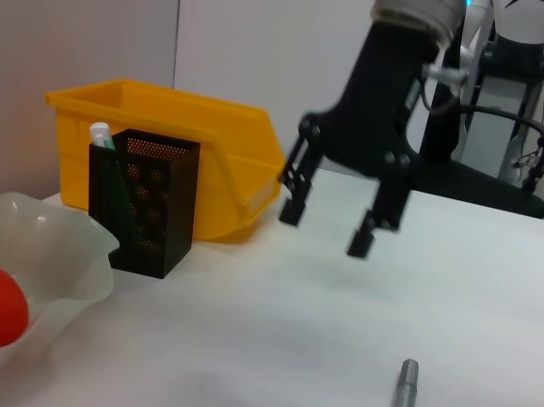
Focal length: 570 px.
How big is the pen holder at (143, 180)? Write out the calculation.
Actual span ≈ 12.9 cm
Edges: (134, 272), (146, 133)
Apparent span = sqrt((146 - 134)^2 + (272 - 133)^2) = 140 px
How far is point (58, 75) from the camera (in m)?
0.65
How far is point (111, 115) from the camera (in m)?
0.54
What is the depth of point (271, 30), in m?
0.85
